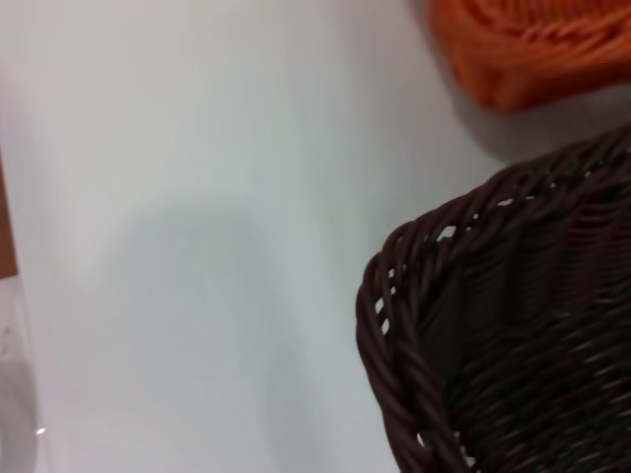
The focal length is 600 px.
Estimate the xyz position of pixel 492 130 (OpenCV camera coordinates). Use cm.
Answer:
(7.8, -4.9, 27.4)

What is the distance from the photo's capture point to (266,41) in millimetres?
282

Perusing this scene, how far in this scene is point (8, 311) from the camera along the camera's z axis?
0.249 meters

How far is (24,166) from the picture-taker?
0.866ft

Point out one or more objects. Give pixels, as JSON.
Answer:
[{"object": "brown basket", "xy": [512, 335]}]

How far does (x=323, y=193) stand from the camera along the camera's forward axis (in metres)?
0.265

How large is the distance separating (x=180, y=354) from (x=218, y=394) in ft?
0.074

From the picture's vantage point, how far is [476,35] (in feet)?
0.700

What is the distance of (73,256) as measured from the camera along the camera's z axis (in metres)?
0.255

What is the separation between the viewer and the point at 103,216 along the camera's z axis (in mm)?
259

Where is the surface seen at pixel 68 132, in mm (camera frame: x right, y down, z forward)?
(-113, -47, 268)

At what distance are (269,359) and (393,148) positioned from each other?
0.109 m

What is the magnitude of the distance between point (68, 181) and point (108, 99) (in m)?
0.042

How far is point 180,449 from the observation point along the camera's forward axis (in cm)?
23.6

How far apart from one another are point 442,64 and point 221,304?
0.150 meters
